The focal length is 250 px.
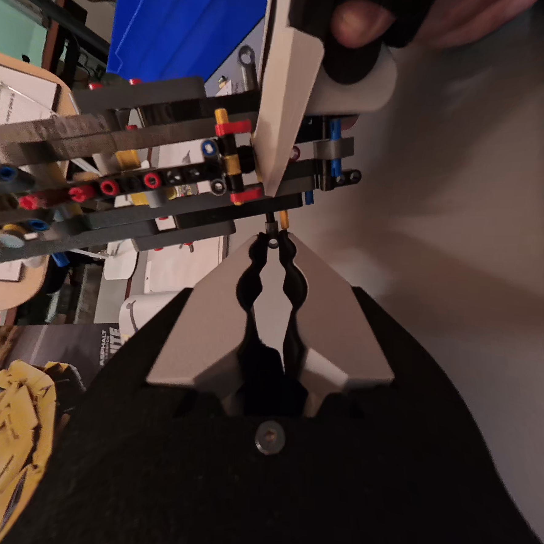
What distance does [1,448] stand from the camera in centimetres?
27.4

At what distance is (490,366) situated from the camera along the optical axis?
11.9cm

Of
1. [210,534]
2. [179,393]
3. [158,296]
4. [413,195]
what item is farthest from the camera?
[158,296]

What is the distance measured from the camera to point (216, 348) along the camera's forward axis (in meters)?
0.073

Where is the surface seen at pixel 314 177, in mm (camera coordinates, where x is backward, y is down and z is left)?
(-133, -52, -23)

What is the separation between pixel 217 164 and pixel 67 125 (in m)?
0.064

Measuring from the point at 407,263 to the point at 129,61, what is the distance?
1.346 feet

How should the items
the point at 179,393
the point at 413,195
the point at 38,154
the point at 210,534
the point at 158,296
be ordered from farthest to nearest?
the point at 158,296, the point at 413,195, the point at 38,154, the point at 179,393, the point at 210,534

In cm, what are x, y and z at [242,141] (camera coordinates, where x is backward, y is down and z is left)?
(-27.9, -15.0, 3.4)

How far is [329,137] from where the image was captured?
4.65 inches

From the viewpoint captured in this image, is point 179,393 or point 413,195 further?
point 413,195

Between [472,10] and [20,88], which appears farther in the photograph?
[20,88]

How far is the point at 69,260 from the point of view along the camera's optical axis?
6.151 ft

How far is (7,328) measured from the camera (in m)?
0.298

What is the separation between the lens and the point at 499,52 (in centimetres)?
13.0

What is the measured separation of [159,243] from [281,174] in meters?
0.073

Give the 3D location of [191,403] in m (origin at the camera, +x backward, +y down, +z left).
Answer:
(-0.062, 0.032, 0.020)

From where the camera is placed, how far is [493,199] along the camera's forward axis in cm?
12.5

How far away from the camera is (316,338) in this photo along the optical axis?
2.98 inches

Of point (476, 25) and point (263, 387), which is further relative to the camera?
point (263, 387)

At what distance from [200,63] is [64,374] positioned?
44.9cm

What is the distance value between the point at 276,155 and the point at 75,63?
226.4 centimetres

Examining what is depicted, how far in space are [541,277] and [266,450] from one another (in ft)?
0.467
